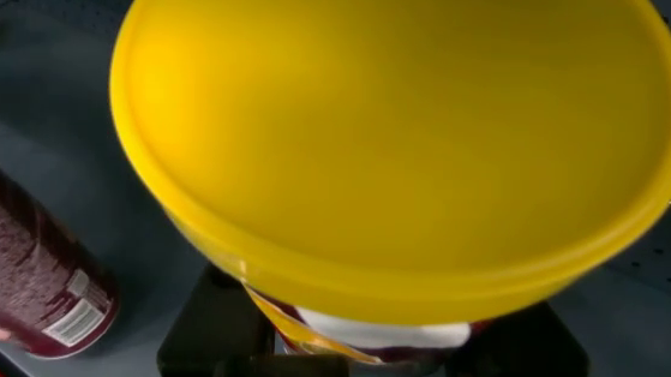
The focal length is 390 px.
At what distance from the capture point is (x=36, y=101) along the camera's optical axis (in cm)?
37.7

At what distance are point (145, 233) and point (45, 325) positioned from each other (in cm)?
11.1

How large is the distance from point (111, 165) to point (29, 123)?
10.6cm

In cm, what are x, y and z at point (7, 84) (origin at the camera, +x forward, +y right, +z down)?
(38.8, -34.0, -10.8)

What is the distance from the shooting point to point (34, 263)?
0.179 meters

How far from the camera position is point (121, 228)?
0.996 ft

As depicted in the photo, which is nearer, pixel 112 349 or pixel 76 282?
pixel 76 282

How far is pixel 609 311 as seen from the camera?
28.3cm

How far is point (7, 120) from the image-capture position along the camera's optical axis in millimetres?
361

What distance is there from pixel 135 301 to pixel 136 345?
3.1 centimetres

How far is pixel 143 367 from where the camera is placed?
0.247 meters

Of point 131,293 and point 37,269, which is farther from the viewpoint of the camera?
point 131,293

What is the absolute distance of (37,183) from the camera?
0.323m

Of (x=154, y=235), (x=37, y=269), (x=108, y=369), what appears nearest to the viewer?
(x=37, y=269)

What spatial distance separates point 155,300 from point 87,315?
62 mm

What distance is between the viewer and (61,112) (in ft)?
1.215

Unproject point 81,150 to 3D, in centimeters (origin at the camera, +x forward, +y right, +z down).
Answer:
(34.5, -23.1, -3.4)
